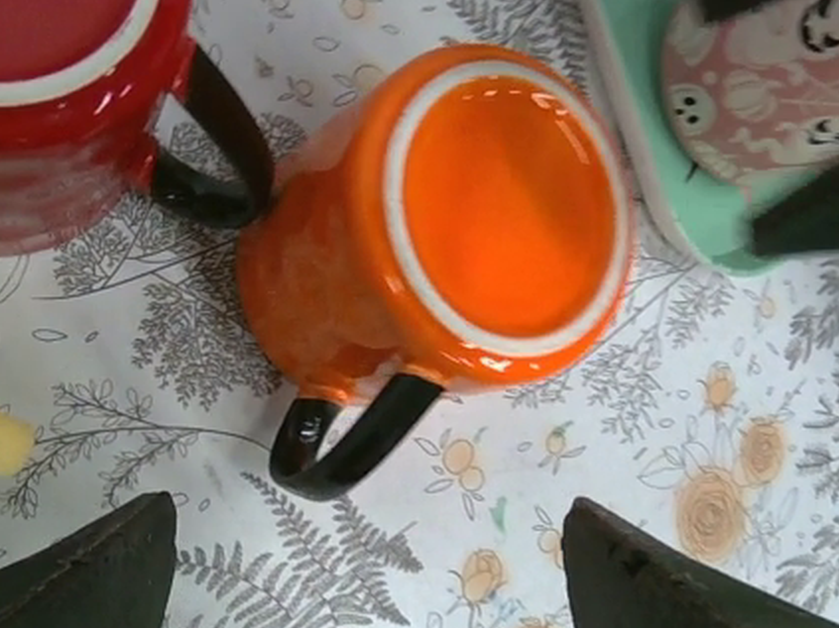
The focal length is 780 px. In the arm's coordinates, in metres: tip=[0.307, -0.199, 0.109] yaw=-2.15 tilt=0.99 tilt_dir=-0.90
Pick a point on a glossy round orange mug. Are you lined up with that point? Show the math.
Glossy round orange mug: pixel (441, 250)
Going straight down, the gripper lands at: (228, 492)
Offset right in the picture ~ 0.024 m
Offset up in the picture ~ 0.058 m
Picture right, in the arm's axes = (cos(yaw), sin(yaw)) = (cos(-2.15), sin(-2.15)) = (-0.547, -0.837)
Picture up, in the arm's axes = (-sin(yaw), cos(yaw)) = (0.837, -0.547)
Move = offset right * picture right + offset up * picture up = 0.024 * (-0.547, -0.837) + 0.058 * (0.837, -0.547) = (0.035, -0.052) m
Target = tip + move = (0.307, -0.199) + (0.035, -0.052) = (0.342, -0.251) m
Distance to move = sqrt(0.035**2 + (-0.052)**2) = 0.063 m
Lined up (within 0.02 m)? 0.063 >= 0.02, so no
